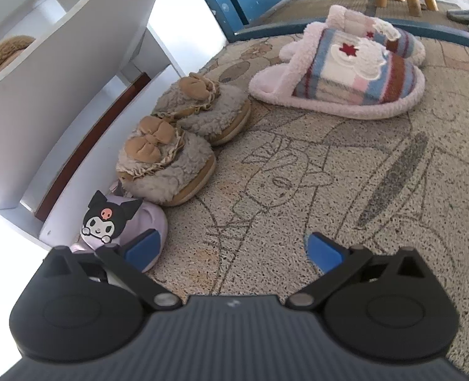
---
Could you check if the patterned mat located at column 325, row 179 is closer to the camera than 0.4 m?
yes

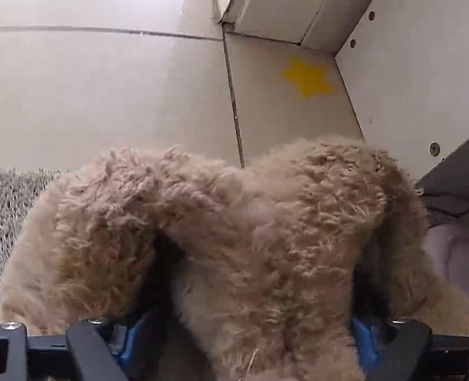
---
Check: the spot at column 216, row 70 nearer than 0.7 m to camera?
yes

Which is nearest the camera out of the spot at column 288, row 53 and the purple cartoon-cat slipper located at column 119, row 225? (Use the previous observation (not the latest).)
When the spot at column 288, row 53 and the purple cartoon-cat slipper located at column 119, row 225 are compared by distance to the camera, the closer is the purple cartoon-cat slipper located at column 119, row 225.

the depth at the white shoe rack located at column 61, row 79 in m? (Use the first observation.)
The scene depth at the white shoe rack located at column 61, row 79 is 0.242 m.

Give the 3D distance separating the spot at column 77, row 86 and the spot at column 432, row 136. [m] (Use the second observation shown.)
The spot at column 432, row 136 lies at a distance from the spot at column 77, row 86 of about 0.240 m.

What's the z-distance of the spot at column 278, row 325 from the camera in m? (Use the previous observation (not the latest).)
The range from the camera to the spot at column 278, row 325 is 0.049 m.

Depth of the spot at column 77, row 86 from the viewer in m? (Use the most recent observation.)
Relative to the camera, the spot at column 77, row 86 sits at a depth of 0.259 m.

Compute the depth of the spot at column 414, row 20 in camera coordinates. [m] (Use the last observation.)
Along the camera's viewing axis, the spot at column 414, row 20 is 0.241 m out.

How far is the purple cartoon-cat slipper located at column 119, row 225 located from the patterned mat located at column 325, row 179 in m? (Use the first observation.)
Between the purple cartoon-cat slipper located at column 119, row 225 and the patterned mat located at column 325, row 179, the distance is 0.240 m.

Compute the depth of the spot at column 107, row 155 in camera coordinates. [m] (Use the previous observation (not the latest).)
Seen from the camera, the spot at column 107, row 155 lies at a depth of 0.402 m.

